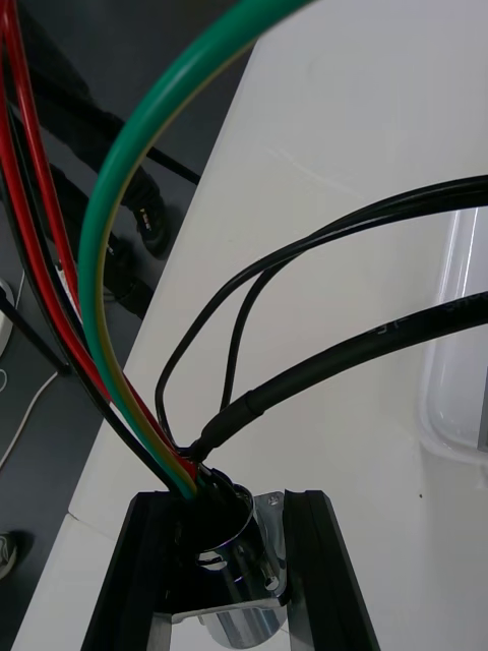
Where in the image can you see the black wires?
(305, 239)

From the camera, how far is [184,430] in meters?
0.320

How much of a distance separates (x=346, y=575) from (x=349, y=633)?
0.011 meters

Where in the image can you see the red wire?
(25,202)

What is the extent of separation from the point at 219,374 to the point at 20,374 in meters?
0.988

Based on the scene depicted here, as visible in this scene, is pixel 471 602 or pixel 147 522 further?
pixel 471 602

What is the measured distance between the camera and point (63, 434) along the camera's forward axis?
3.286ft

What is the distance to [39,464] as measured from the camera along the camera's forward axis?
3.273 feet

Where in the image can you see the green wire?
(108, 213)

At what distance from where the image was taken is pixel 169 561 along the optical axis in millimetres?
81

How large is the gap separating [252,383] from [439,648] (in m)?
0.193

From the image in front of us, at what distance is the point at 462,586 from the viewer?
0.741 ft

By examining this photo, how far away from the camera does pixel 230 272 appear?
36.0cm

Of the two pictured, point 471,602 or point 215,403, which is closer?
point 471,602

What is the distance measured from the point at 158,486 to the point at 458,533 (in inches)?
8.27

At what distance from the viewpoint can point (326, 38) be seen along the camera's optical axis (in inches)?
16.90

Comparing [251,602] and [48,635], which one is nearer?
[251,602]

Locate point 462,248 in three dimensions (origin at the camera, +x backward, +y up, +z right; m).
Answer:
(-0.306, 0.058, 0.171)

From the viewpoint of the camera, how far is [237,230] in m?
0.375

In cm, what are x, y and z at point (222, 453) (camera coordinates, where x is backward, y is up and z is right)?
(-30.3, -9.8, -1.4)
